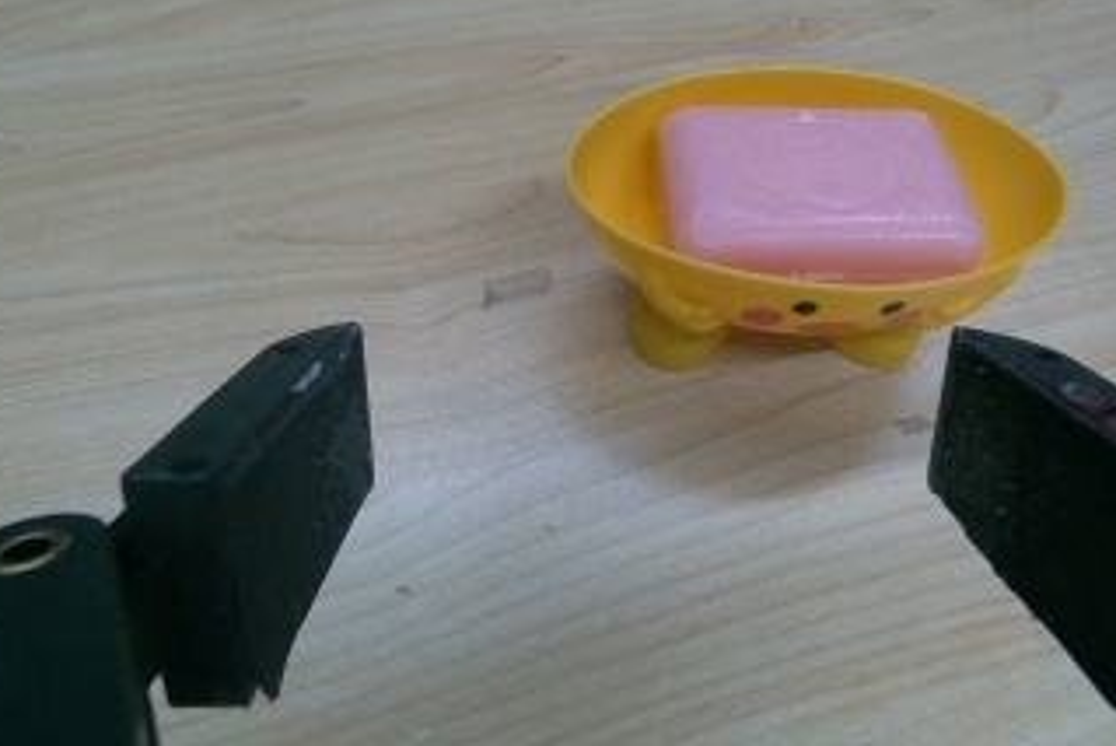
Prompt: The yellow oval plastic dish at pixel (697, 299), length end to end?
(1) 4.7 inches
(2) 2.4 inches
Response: 1

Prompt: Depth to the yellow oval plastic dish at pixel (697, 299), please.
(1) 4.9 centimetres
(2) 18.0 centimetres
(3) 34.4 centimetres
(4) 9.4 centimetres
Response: 2

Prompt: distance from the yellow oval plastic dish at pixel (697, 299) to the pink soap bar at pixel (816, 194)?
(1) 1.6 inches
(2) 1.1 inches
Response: 1

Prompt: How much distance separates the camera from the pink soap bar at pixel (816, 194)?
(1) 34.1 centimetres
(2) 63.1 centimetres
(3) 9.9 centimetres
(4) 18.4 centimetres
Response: 4

